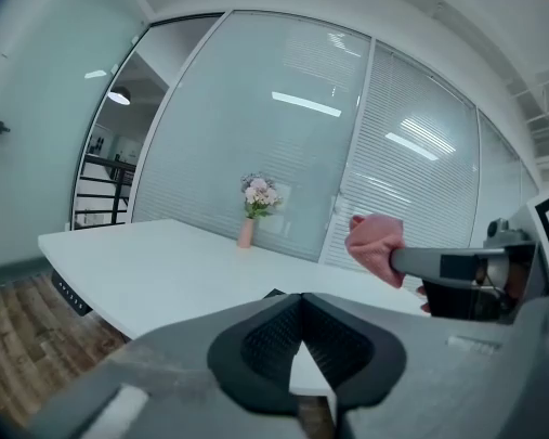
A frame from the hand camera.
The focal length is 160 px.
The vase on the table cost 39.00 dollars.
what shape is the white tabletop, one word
Rectangular
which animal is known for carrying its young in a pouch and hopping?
A kangaroo
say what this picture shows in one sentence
A wrist or gripper camera view of a white table with a vase of flowers on it, with a second gripper holding something pink on the right.
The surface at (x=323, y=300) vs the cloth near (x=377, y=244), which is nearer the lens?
The surface at (x=323, y=300)
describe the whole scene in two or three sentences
A white table stands in a room with glass partition walls and blinds, with a vase of pale flowers near its far edge. Dark gripper jaws fill the bottom of the view, and on the right another gripper device holds a crumpled pink item. The floor is brown wood-look and a doorway opens on the left.
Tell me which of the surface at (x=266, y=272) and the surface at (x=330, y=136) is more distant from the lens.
The surface at (x=330, y=136)
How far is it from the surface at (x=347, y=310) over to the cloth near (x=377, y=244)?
About 0.097 m
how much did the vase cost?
39.00 dollars
